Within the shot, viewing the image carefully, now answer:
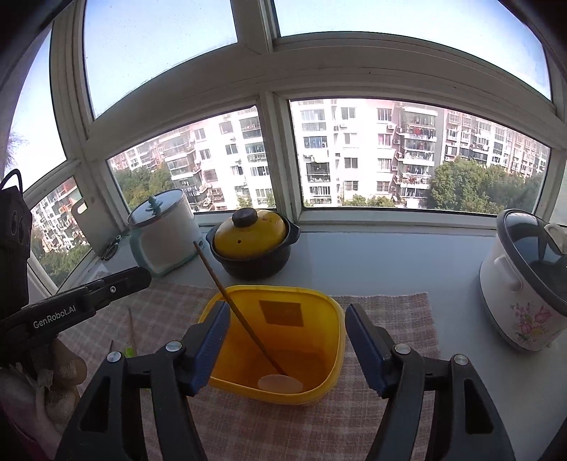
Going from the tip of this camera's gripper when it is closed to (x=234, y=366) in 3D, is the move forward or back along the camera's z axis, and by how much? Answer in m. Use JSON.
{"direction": "forward", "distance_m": 0.124}

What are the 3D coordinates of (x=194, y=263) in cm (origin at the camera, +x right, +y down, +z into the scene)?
(-22.9, 4.1, 50.9)

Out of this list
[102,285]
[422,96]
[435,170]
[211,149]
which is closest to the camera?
[102,285]

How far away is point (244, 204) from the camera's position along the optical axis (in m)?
0.609

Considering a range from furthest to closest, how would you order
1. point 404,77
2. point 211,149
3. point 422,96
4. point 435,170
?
point 211,149
point 435,170
point 422,96
point 404,77

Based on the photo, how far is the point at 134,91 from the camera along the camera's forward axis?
0.355 m

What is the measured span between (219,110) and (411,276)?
21.38 inches

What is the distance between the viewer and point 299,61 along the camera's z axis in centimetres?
28.7

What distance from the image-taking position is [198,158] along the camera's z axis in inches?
20.94

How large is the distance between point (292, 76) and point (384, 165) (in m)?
0.291

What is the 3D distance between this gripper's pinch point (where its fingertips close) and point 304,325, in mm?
147

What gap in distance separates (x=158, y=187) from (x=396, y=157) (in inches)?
27.97

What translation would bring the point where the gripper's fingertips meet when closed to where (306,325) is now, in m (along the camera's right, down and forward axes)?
(0.025, 0.062, 0.131)

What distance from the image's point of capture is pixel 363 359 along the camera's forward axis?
3.31 inches

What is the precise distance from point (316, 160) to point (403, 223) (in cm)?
26.9

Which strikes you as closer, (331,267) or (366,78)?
(366,78)

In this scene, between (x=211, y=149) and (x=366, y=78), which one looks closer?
(x=366, y=78)

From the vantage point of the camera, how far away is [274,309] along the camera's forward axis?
9.96 inches

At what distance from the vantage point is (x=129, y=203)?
69.5 centimetres

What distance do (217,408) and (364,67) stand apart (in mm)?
605

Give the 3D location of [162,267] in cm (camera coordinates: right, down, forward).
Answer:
(-29.6, 5.1, 46.5)

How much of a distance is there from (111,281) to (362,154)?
20.12 inches

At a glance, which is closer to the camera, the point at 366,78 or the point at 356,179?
the point at 366,78

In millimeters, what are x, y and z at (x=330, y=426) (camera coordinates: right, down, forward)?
(58, 233, 208)

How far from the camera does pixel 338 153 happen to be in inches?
18.22

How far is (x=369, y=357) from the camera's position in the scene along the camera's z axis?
0.079 meters

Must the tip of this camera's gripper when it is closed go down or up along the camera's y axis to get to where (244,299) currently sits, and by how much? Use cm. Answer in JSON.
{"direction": "down", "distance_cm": 2.5}
